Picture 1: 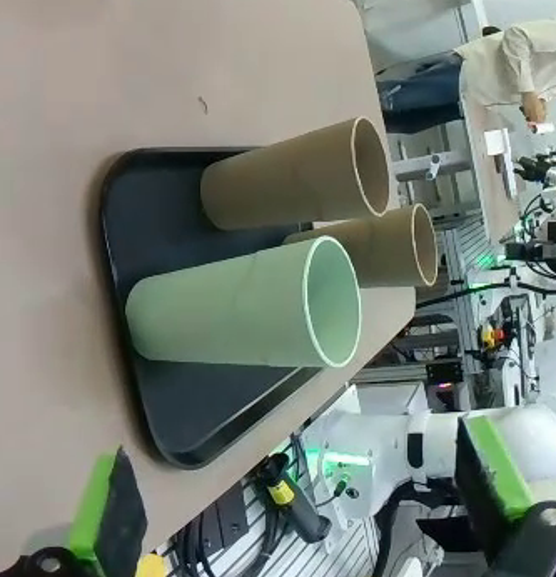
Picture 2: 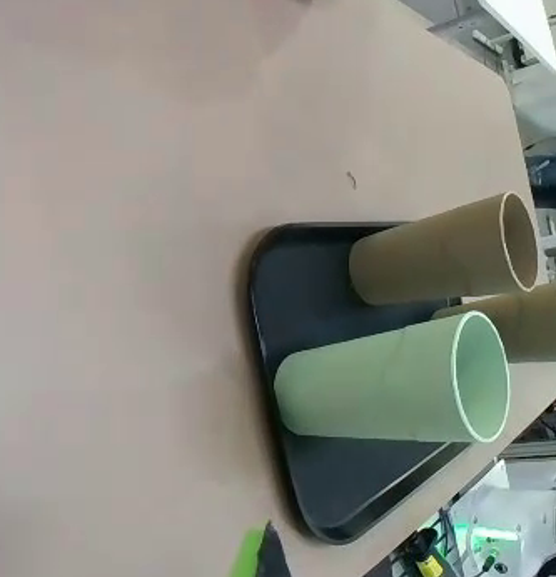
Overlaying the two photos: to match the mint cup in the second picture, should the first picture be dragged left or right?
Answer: right
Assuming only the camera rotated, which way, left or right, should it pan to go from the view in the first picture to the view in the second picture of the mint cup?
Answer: left
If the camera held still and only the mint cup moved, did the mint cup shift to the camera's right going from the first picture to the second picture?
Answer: yes
